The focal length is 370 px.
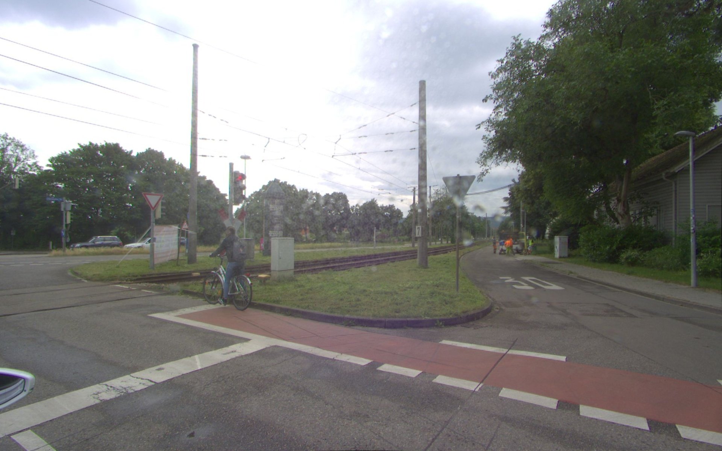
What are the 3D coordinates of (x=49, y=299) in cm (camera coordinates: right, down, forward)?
(-747, 156, 884)

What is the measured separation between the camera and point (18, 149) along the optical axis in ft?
169

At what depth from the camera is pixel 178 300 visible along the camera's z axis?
8656mm

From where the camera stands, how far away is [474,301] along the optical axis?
8.43 meters

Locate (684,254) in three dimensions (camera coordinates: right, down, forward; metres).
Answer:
(12.37, 0.80, 14.12)

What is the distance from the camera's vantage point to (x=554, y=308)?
28.4 ft

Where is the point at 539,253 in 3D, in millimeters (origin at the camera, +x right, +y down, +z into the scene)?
(15930, 1789, 33106)

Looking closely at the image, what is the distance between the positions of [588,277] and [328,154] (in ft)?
41.3

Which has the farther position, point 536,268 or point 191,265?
point 536,268

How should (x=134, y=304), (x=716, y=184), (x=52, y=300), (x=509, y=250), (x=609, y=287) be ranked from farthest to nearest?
(x=509, y=250) → (x=716, y=184) → (x=609, y=287) → (x=52, y=300) → (x=134, y=304)

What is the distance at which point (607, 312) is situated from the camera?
8035 mm

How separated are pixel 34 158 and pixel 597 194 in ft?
228

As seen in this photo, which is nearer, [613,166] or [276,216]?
[613,166]

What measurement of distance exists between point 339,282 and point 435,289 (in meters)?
2.88

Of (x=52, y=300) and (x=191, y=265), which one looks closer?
(x=52, y=300)

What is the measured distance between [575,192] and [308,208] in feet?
190

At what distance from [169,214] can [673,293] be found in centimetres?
5733

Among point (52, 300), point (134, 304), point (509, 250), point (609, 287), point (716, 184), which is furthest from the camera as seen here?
point (509, 250)

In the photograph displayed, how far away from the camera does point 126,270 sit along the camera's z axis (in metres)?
15.1

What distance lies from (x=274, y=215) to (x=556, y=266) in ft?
58.7

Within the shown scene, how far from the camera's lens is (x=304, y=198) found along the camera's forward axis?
74.6m

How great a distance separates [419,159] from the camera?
18049 millimetres

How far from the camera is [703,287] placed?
10916mm
